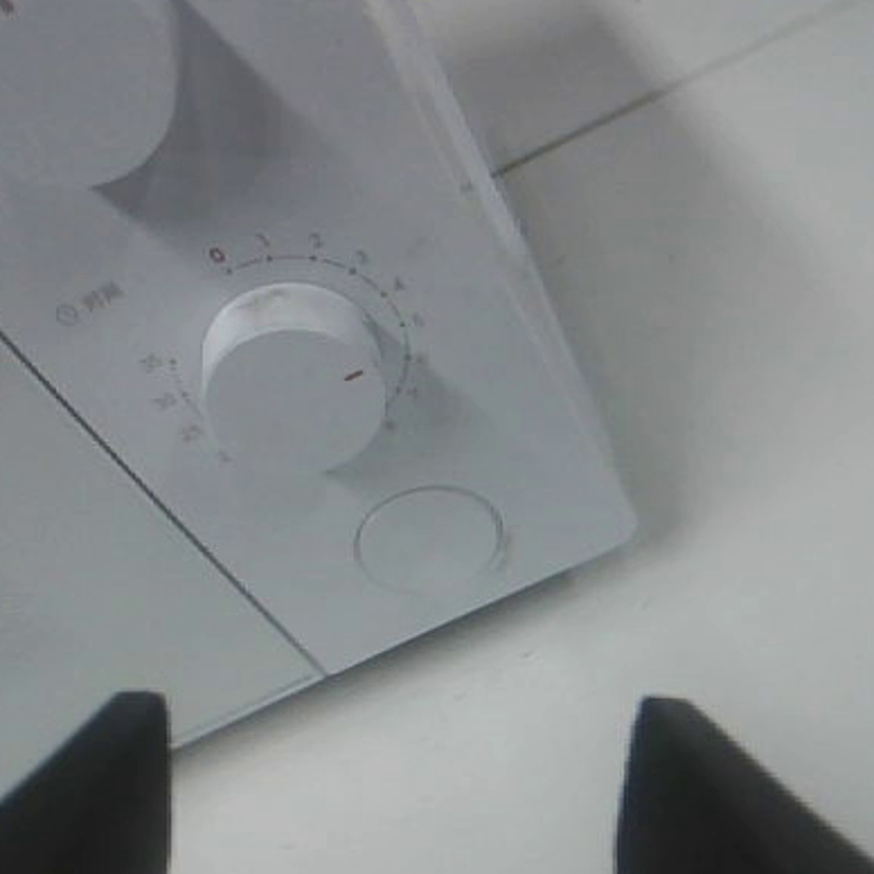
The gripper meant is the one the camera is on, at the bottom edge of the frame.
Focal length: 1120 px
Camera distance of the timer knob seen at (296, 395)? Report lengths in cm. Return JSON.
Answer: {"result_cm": 21.8}
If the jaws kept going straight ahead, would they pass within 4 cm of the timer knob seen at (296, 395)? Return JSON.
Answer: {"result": true}
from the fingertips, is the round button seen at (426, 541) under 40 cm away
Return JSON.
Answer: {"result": true}
